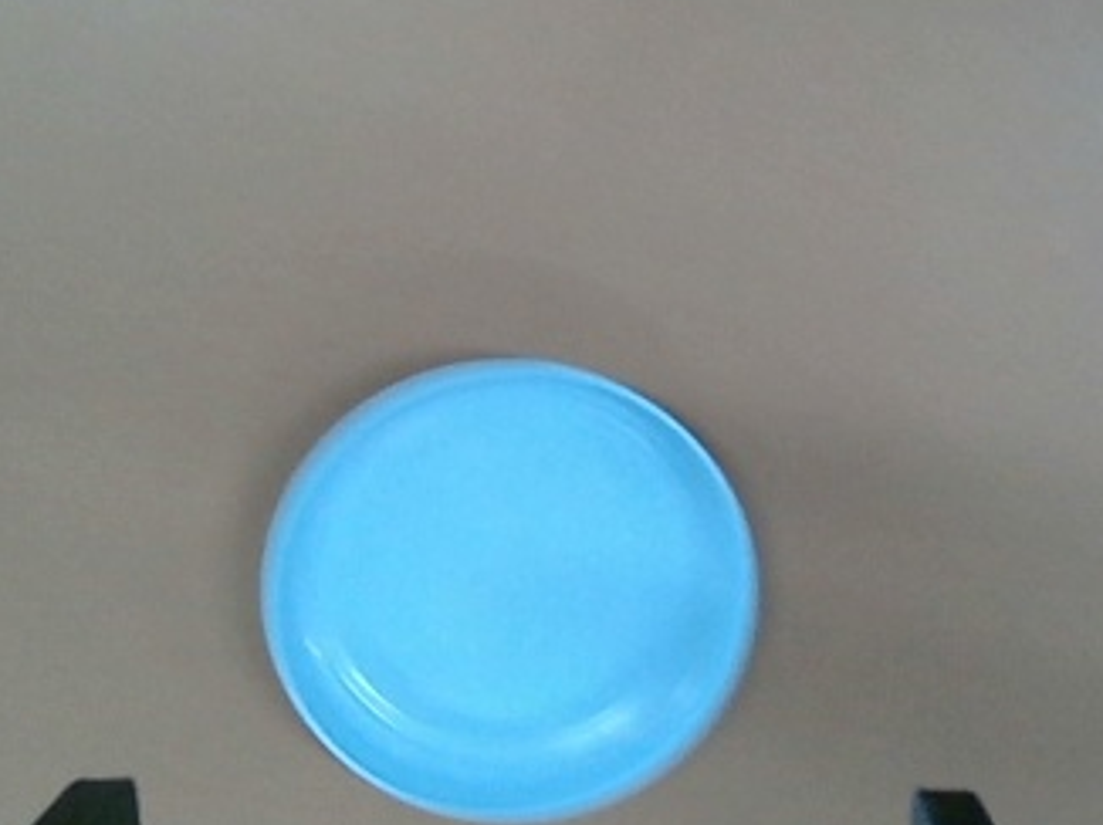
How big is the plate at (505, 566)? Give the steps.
Real span ≈ 20.2 cm
Edges: (265, 590), (756, 590)
Span in the image = 756 − 265 = 491 px
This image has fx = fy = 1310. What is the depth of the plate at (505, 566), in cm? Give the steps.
Depth = focal length × real span ÷ span in the image = 1310 × 20.2 ÷ 491 = 53.9 cm
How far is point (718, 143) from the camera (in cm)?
52.9
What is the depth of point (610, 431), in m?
0.54
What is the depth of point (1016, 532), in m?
0.57
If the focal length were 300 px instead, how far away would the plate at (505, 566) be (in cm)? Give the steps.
Depth = focal length × real span ÷ span in the image = 300 × 20.2 ÷ 491 = 12.3 cm
